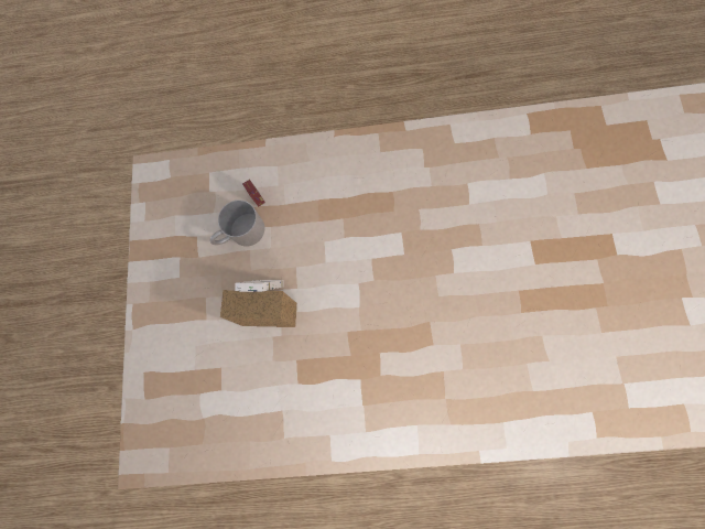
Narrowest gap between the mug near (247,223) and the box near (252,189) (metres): 0.016
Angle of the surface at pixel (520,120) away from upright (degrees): 90
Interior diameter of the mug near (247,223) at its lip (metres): 0.076
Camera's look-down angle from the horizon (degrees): 74
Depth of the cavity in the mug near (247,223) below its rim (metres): 0.067
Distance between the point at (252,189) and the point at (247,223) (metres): 0.083
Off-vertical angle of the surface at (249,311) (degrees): 90
